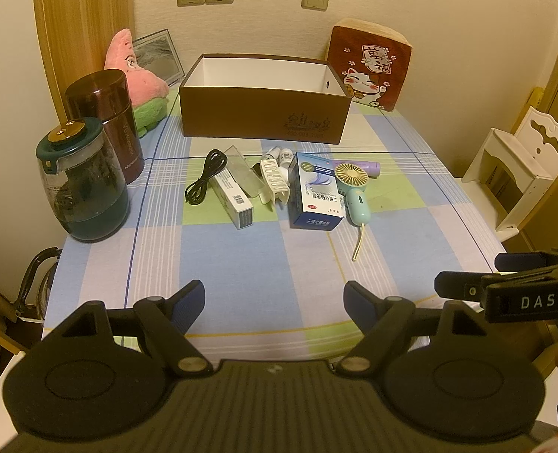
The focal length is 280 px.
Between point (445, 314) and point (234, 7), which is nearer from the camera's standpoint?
point (445, 314)

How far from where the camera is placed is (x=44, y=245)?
0.437 m

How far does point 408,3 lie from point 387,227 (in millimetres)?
850

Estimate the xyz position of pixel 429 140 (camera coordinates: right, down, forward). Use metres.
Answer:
(0.740, -0.415, 1.166)

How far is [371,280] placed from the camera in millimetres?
369

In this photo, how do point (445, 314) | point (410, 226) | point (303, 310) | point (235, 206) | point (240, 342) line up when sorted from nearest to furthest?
1. point (445, 314)
2. point (240, 342)
3. point (303, 310)
4. point (235, 206)
5. point (410, 226)

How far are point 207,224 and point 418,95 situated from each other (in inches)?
41.04

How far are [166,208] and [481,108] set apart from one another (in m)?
1.472

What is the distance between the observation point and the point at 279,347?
29.9cm

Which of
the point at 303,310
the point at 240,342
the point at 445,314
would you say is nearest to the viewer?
the point at 445,314

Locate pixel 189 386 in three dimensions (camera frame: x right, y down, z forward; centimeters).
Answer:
(-2.0, 3.6, 5.2)

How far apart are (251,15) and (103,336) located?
90.2 centimetres

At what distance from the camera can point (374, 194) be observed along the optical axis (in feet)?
1.611

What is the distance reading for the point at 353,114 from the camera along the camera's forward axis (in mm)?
686

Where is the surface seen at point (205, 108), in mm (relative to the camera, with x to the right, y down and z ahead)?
(-145, -231, 497)

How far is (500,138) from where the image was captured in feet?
2.780

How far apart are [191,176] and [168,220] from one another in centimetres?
10.8

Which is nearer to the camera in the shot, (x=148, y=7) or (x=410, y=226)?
(x=410, y=226)

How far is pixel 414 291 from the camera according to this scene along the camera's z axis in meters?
0.361

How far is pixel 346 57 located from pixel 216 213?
0.577 meters

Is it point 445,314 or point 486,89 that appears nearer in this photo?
point 445,314

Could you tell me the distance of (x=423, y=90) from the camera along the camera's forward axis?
94.5 centimetres

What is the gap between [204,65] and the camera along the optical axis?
2.063 feet
